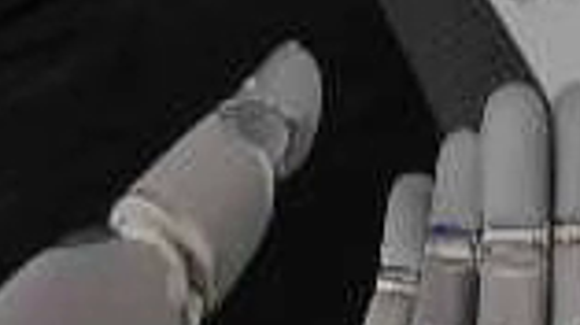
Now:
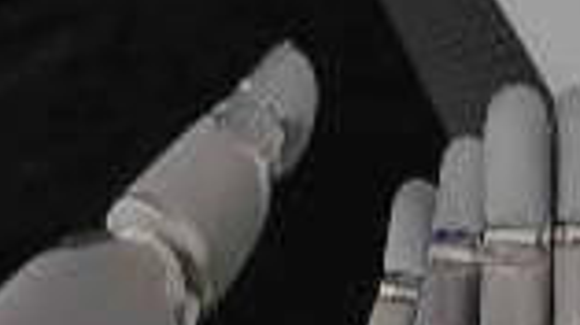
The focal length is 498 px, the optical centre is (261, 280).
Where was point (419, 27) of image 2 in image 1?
[439, 70]
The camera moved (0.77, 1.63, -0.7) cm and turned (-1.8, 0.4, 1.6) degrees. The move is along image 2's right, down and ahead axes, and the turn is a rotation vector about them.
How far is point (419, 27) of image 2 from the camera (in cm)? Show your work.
In image 1: (439, 70)
Lens distortion: too large to triangulate
Depth: about 40.6 cm
